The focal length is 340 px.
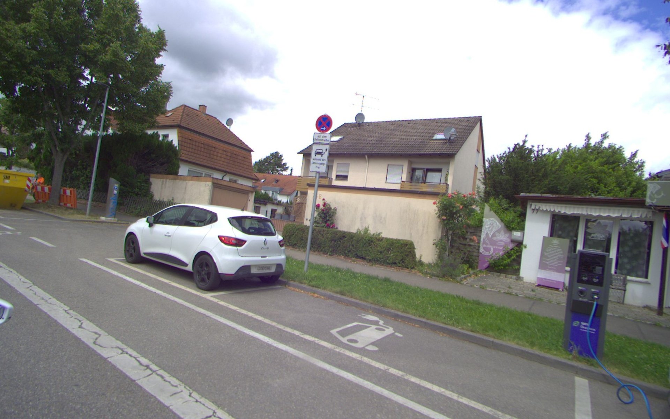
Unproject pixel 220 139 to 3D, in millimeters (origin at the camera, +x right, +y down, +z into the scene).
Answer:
(-10516, -6890, 31224)

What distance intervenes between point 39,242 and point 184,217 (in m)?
4.81

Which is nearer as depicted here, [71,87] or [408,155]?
[71,87]

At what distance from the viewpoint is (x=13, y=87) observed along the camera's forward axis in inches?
694

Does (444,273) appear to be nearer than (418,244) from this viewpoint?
Yes

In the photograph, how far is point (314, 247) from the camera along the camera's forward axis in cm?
1241

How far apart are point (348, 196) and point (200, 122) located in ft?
75.7

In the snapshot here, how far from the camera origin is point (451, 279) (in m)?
9.68

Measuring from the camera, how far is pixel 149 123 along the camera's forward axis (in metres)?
19.9

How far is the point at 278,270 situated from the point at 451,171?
17.9 m

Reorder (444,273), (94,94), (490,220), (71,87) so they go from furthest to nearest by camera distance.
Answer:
(94,94), (71,87), (490,220), (444,273)

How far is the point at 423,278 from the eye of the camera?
9.58 meters

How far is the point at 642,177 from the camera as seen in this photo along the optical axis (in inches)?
678

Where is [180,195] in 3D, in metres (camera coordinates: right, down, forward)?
(-8.70, -1.27, 19.26)

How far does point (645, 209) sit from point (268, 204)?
3127 centimetres

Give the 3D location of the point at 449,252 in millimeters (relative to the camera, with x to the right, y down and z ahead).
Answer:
(3630, 1047, 11033)

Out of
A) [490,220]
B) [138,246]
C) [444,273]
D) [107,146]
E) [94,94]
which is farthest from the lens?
[107,146]

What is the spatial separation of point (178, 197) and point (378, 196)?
12.3 m

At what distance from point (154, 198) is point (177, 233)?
16.1m

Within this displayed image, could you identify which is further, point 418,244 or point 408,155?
point 408,155

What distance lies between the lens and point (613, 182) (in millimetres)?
17293

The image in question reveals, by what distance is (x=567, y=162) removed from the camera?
1668 cm

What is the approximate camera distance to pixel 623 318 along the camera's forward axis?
7436 mm
